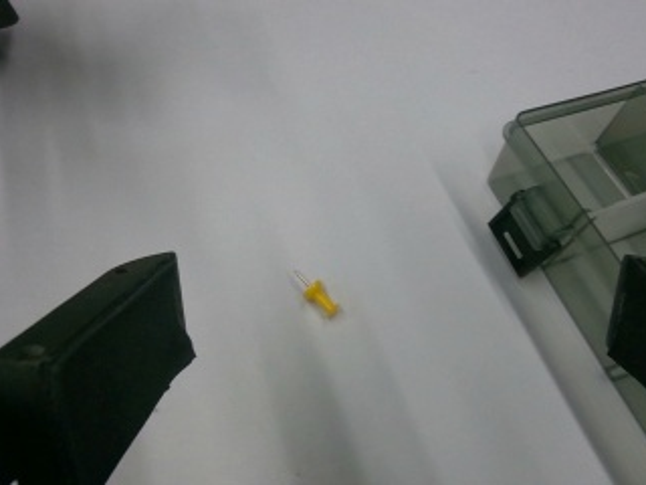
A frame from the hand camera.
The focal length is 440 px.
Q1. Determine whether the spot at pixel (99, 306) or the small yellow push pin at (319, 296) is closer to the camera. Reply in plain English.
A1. Depth-wise, of the spot at pixel (99, 306) and the small yellow push pin at (319, 296), the nearer is the spot at pixel (99, 306).

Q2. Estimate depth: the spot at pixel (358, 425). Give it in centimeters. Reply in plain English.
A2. Measured from the camera, the spot at pixel (358, 425) is 15.2cm away.

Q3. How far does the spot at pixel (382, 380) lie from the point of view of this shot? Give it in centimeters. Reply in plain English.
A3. The spot at pixel (382, 380) has a depth from the camera of 15.9cm.

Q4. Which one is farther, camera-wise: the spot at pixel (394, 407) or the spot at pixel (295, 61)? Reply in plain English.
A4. Between the spot at pixel (394, 407) and the spot at pixel (295, 61), the more distant from the lens is the spot at pixel (295, 61).

